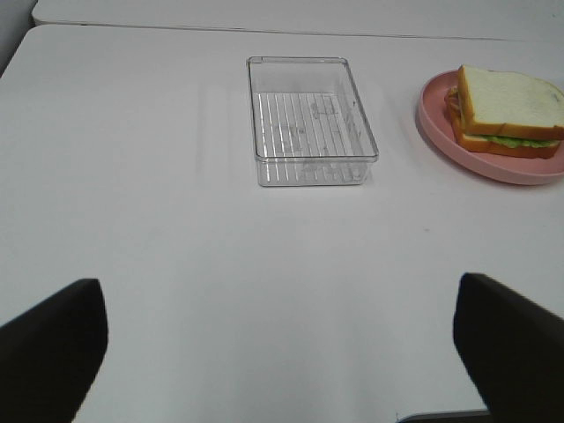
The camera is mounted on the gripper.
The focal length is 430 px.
the spot at pixel 111,160 depth value: 492 mm
the spot at pixel 241,359 z-depth: 358 mm
the spot at pixel 193,172 z-depth: 490 mm
camera range gap the spot at pixel 278,96 over the spot at pixel 293,242: 153 mm
